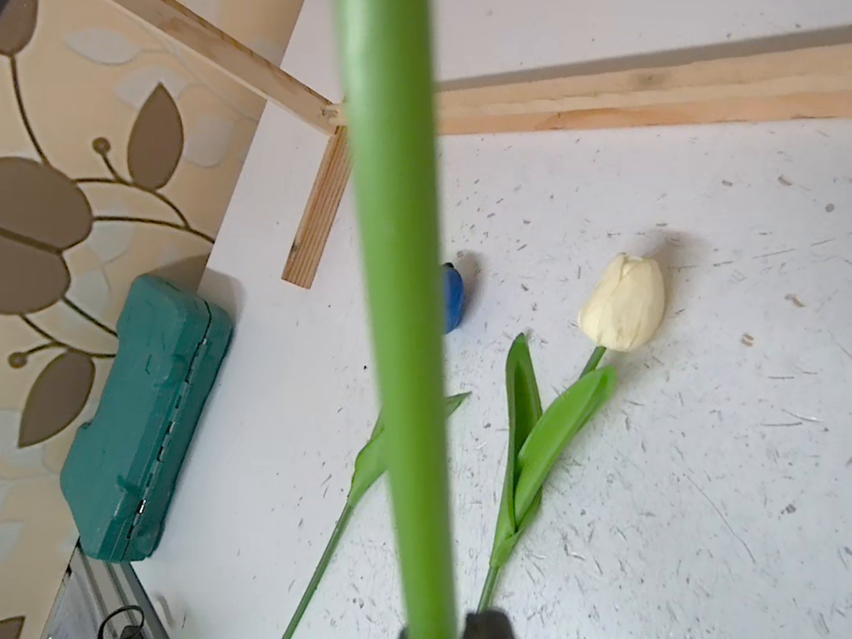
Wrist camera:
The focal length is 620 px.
how wide would u say the white tulip is
A. 1.5 centimetres
B. 3.2 centimetres
C. 4.7 centimetres
D. 2.2 centimetres
Answer: B
